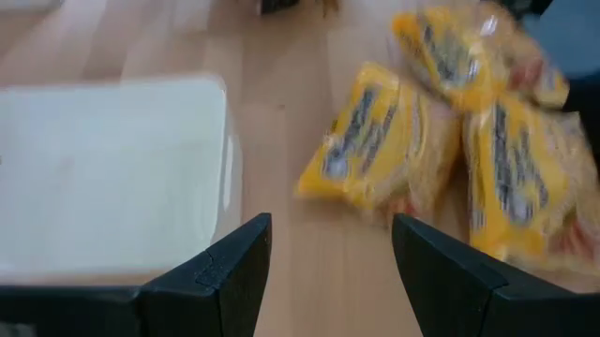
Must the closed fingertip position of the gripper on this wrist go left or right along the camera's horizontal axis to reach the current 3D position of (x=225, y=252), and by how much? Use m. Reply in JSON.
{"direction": "left", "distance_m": 0.029}

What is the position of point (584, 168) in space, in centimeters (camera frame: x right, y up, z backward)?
(20.5, 0.2, -21.9)

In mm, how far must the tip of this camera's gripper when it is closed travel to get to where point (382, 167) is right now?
137

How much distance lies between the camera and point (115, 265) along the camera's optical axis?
0.25m

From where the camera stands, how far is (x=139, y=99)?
0.797 ft

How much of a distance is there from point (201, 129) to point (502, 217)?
0.25 meters

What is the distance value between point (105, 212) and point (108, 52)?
0.20 meters

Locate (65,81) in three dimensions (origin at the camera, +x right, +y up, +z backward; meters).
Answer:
(-0.271, 0.102, -0.342)

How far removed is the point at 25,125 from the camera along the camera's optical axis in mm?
252

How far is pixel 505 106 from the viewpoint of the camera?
0.743 ft

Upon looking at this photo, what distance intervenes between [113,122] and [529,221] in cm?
33.1

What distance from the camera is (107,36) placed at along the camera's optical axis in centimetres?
36.8

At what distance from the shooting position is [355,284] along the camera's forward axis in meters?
0.24

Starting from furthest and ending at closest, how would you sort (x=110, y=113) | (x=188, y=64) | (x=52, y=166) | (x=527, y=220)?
(x=188, y=64) → (x=52, y=166) → (x=110, y=113) → (x=527, y=220)

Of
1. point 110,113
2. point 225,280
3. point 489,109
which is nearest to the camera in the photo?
point 225,280

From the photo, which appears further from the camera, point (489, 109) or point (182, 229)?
point (182, 229)

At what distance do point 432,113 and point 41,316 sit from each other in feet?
0.84

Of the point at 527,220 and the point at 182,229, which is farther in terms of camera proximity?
the point at 182,229

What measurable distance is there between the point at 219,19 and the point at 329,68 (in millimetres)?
156

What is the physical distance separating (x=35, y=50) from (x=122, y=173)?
231 mm

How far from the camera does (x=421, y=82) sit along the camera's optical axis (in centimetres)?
31.1

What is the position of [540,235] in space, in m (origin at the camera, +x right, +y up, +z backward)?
(0.154, -0.042, -0.194)

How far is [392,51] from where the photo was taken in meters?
0.33

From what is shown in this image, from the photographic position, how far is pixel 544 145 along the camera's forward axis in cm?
22.2

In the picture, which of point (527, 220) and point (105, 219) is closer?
point (527, 220)

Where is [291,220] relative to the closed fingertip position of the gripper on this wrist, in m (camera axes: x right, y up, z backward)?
(-0.020, -0.023, -0.151)

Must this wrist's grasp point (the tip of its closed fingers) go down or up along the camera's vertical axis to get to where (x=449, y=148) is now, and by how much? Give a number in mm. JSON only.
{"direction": "up", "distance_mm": 37}
